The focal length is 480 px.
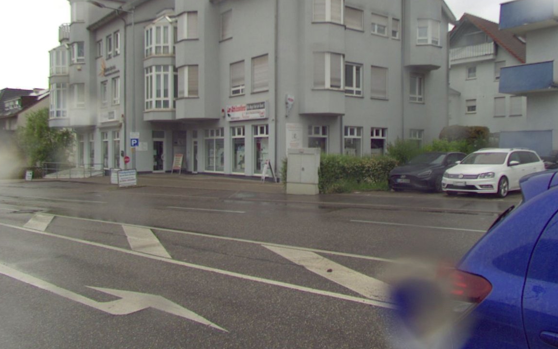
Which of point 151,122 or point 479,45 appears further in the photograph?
point 479,45

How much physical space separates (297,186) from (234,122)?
920 cm

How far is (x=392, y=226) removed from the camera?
367 inches

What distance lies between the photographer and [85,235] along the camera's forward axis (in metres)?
9.29

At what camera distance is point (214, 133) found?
87.5ft

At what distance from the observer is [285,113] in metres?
22.0

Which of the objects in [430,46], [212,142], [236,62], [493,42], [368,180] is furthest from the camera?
[493,42]

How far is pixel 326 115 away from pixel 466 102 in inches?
868

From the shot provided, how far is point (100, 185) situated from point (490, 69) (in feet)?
100

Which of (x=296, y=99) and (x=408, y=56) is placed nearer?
(x=296, y=99)

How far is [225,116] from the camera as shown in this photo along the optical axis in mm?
25499

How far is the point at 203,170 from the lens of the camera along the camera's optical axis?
27720mm

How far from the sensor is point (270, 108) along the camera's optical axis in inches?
880

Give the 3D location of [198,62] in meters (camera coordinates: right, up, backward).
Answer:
(-4.24, 5.78, -25.28)

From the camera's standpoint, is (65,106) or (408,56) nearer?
(408,56)

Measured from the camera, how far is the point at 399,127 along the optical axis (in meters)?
27.2

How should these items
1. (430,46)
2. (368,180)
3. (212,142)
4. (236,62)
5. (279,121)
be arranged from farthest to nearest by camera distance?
(212,142), (430,46), (236,62), (279,121), (368,180)

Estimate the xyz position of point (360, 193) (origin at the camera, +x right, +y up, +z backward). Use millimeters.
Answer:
(2864, -632, -17045)

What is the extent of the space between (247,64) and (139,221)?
14371 millimetres

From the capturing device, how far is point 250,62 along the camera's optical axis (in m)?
23.5

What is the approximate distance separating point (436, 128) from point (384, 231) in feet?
72.9

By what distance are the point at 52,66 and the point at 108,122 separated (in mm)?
8232

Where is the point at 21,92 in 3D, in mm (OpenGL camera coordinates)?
(-39177, 12191, -72292)
